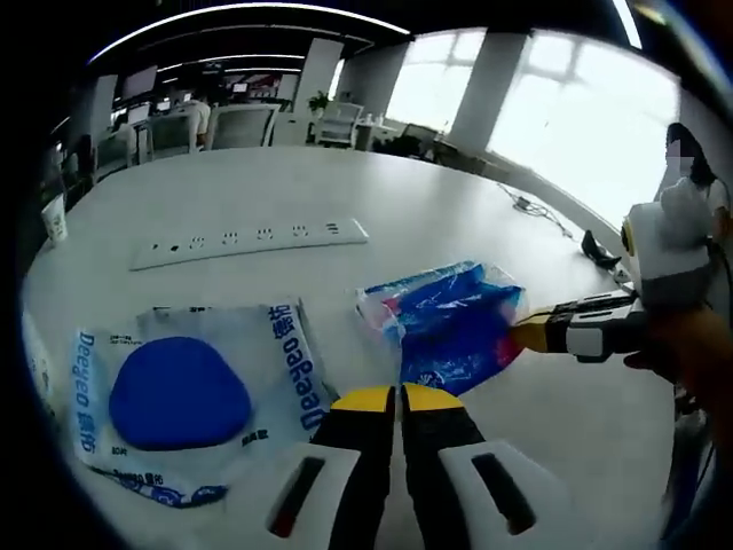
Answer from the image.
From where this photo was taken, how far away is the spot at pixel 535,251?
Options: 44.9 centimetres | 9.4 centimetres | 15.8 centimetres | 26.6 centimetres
44.9 centimetres

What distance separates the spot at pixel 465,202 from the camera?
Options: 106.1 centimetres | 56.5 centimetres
56.5 centimetres

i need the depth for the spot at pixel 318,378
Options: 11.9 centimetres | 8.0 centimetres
11.9 centimetres

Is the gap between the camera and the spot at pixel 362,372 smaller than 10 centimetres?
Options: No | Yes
No

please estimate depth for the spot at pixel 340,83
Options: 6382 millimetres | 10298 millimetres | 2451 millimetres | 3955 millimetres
3955 millimetres

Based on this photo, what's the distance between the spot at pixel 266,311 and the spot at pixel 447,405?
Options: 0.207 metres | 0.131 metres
0.131 metres

